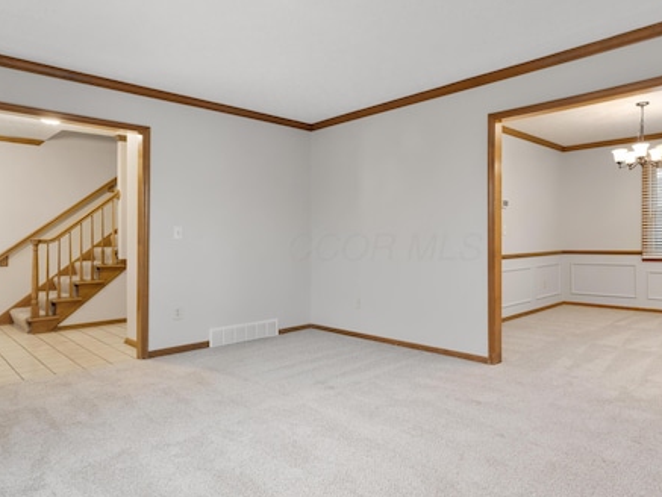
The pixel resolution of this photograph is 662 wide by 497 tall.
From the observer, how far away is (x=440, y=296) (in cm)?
456

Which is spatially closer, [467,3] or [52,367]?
[467,3]

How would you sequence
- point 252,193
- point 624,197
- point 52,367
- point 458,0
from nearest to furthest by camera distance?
point 458,0
point 52,367
point 252,193
point 624,197

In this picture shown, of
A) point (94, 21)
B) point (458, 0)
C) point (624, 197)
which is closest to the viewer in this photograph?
point (458, 0)

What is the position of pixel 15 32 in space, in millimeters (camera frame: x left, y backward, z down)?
(2172, -3558, -1507)

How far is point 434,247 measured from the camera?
4.62 metres

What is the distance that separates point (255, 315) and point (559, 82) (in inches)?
155

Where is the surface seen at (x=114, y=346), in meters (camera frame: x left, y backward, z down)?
(2.31, -5.40, 1.06)

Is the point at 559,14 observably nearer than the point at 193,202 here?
Yes

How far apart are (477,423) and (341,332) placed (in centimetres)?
293

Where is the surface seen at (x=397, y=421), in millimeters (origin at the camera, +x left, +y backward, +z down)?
(-420, -2882, 1071)

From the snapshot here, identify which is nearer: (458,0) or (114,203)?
(458,0)

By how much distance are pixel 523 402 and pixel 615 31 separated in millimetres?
2684

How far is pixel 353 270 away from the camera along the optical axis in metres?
5.52

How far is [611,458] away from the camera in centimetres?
225

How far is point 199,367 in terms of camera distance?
436cm

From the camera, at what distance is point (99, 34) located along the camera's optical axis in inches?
139

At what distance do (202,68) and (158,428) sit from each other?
2.86m

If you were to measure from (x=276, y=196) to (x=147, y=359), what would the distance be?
2245mm

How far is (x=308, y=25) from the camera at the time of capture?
3229 millimetres

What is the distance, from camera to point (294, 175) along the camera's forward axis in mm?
5907

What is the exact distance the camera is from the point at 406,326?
4.90 meters

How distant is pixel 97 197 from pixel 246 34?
5529mm
